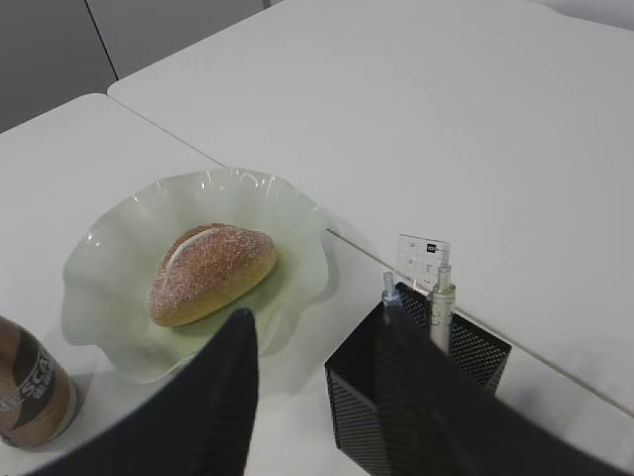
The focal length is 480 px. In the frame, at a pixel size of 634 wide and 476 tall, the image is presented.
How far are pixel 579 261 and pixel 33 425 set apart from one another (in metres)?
0.446

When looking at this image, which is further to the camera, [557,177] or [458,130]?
[458,130]

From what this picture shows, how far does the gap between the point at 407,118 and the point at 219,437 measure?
572 mm

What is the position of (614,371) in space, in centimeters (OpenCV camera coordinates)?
(21.5, 11.1, 35.6)

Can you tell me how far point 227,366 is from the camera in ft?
0.292

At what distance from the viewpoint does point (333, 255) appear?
0.462m

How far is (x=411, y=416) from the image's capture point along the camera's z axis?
0.087 m

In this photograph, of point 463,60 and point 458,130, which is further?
point 463,60

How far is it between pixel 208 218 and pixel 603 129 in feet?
1.486

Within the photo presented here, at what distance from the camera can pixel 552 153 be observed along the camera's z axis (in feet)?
1.766

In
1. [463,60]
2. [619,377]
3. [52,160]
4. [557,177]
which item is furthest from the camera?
[463,60]

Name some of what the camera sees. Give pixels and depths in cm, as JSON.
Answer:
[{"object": "ruler", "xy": [425, 260], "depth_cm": 27.7}, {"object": "pen", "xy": [441, 298], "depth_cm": 25.0}]

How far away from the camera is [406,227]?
0.478m

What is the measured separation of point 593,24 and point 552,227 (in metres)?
0.460

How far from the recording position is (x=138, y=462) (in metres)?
0.062

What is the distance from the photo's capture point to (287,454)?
0.334 m

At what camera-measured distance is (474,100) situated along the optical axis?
62.7cm

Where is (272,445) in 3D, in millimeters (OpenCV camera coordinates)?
(-32, 158, 340)
